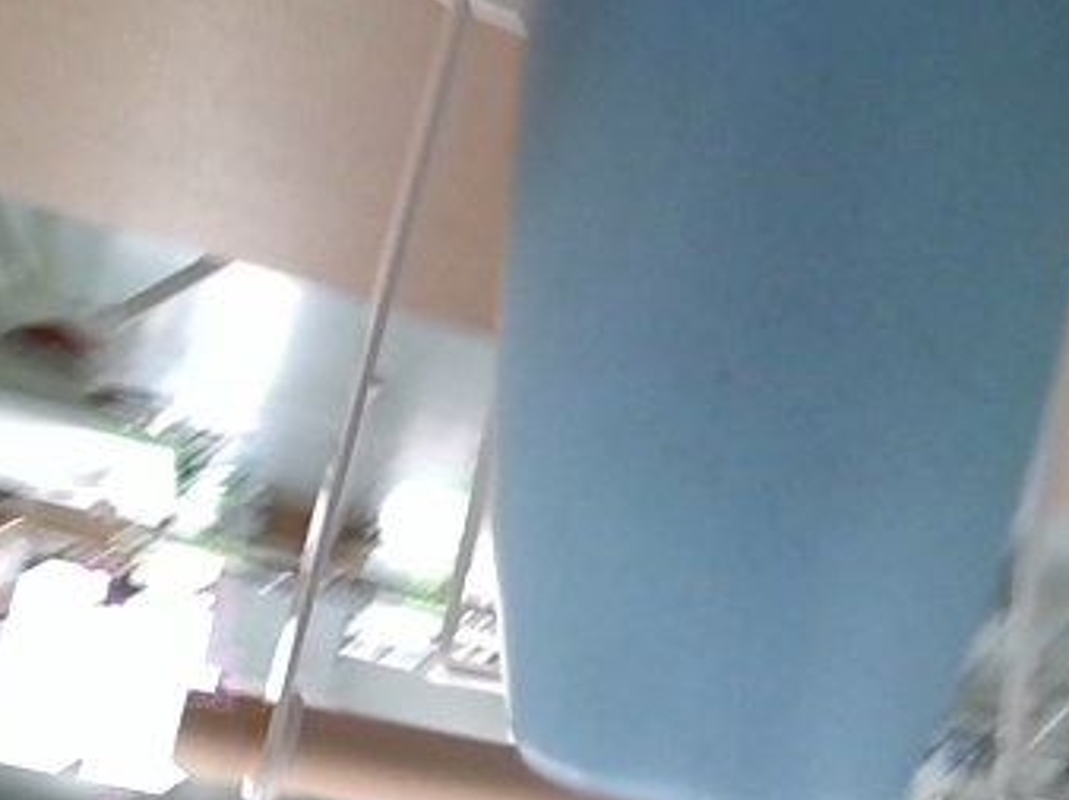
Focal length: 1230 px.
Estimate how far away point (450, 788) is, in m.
0.187
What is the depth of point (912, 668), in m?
0.144
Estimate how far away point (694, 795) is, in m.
0.144
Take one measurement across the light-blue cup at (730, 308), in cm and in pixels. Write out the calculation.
Real size: about 6.7 cm
Edges: (506, 268), (1051, 367)
Apparent size = sqrt((1051 - 506)^2 + (367 - 268)^2) = 554 px
